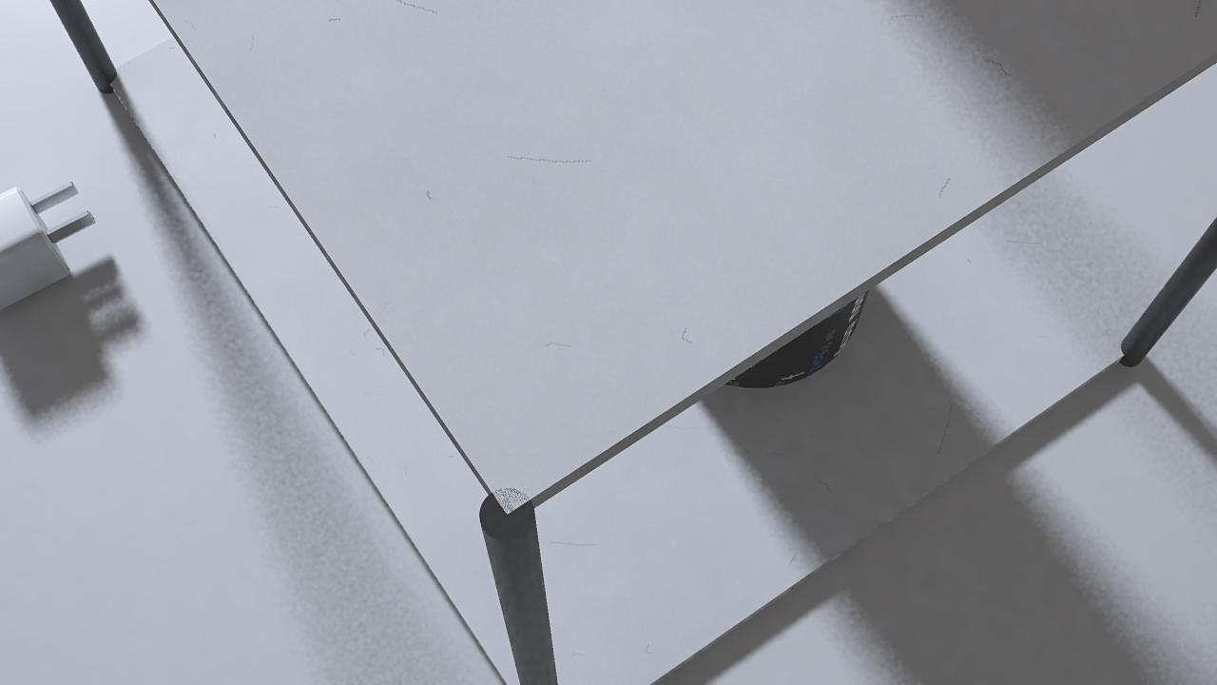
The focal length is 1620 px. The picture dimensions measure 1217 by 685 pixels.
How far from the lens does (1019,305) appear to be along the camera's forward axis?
54.5 centimetres

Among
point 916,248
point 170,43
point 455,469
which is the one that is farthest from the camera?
point 170,43

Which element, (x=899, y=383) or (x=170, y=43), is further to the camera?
(x=170, y=43)

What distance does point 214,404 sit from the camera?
1.761 feet

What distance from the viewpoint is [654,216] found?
280mm

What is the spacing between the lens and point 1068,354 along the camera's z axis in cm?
53.8

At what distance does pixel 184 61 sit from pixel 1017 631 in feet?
1.14

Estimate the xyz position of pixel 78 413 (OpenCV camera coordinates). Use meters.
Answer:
(-0.175, 0.023, 0.536)

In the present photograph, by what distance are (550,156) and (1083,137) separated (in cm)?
9.4

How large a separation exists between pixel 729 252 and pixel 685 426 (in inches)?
9.99

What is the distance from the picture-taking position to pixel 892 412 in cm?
53.0

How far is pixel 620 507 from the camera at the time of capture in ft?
1.70

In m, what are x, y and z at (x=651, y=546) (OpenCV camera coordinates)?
(0.014, 0.064, 0.512)

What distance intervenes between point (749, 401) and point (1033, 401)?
9.3 cm

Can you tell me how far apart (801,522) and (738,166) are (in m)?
0.25

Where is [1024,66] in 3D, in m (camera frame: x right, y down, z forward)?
(0.075, -0.050, 0.292)

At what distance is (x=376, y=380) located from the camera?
53.4 cm

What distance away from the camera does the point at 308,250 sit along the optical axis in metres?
0.55

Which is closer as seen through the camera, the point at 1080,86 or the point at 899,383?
the point at 1080,86

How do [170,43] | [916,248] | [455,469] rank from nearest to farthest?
[916,248] → [455,469] → [170,43]

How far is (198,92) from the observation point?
57.6 centimetres

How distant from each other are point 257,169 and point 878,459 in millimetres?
235
